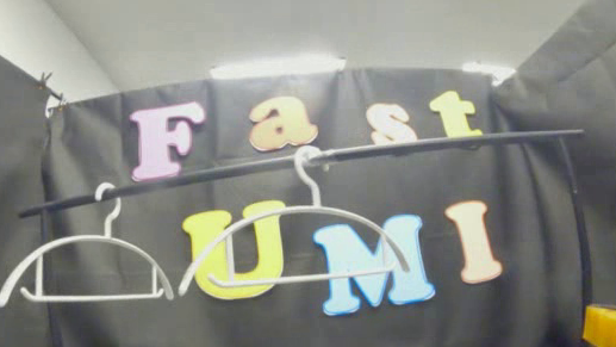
The black rail @ 310,155 is at a depth of 1.7 feet.
Ranking pixel 35,107 and pixel 141,30 by depth, the farther comes out as pixel 141,30.
distance from pixel 520,202 to the black rail @ 310,155 is roughly 3.1 feet
The estimated depth of pixel 180,163 from the camera is 4.1 feet.
Relative to the camera, pixel 317,180 sits at a depth of 4.0 feet.
In this image, the depth of pixel 305,235 is roughly 3.7 feet.
From where the picture was taken, pixel 520,202 is about 3.7 feet away.
Relative to the camera, pixel 166,12 sits at a depth of 7.5 feet.
